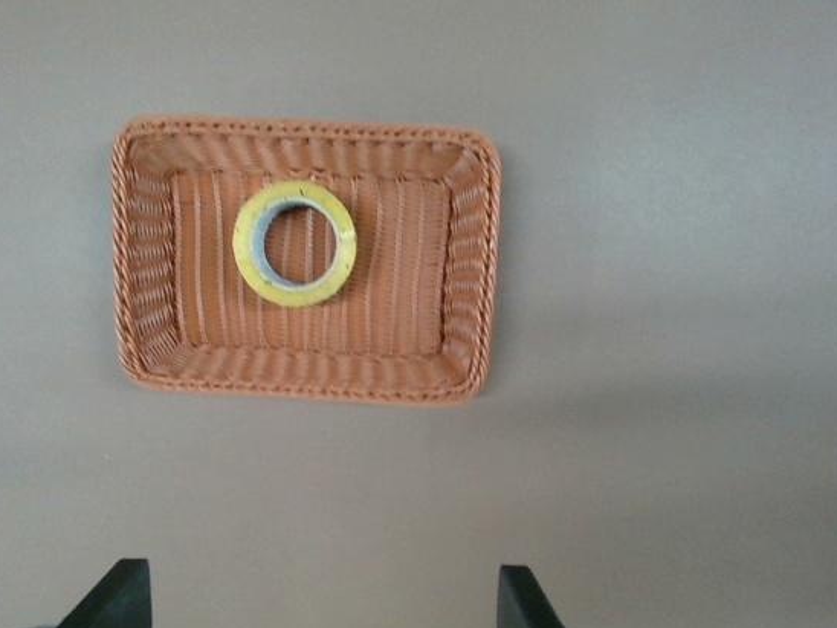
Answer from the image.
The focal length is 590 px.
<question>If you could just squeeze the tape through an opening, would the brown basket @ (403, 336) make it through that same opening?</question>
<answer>no</answer>
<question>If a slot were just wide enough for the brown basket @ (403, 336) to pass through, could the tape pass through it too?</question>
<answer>yes</answer>
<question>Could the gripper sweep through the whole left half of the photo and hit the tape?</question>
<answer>yes</answer>
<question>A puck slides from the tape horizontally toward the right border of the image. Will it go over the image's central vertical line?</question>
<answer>yes</answer>
